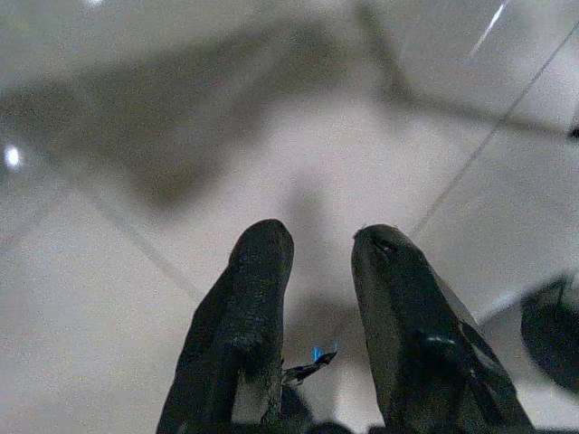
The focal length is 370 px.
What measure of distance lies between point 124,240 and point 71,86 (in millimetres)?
418

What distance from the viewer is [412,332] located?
0.202ft

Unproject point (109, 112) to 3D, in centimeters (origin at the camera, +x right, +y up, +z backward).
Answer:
(-40.1, 25.2, -80.7)

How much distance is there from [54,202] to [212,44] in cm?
48.2

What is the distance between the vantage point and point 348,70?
0.811 meters

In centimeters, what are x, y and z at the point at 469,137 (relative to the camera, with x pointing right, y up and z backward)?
(36.1, 17.7, -73.2)

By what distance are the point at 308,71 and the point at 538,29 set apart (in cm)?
52.4

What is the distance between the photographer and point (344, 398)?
0.600 m

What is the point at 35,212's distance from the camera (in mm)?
728

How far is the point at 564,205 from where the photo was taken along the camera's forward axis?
689 mm

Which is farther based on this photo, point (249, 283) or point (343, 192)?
point (343, 192)

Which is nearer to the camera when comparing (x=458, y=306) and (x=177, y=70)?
(x=458, y=306)

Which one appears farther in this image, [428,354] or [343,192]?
[343,192]

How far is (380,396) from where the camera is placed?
0.078 m

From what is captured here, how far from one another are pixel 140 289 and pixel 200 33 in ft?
1.945

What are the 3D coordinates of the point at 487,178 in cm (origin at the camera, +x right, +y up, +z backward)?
(37.8, 9.1, -70.1)

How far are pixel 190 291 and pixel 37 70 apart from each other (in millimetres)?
648

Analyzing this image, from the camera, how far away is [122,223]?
0.697 meters

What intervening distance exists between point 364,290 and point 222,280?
0.036 m

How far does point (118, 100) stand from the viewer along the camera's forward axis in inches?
31.98

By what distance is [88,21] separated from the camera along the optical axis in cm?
84.2
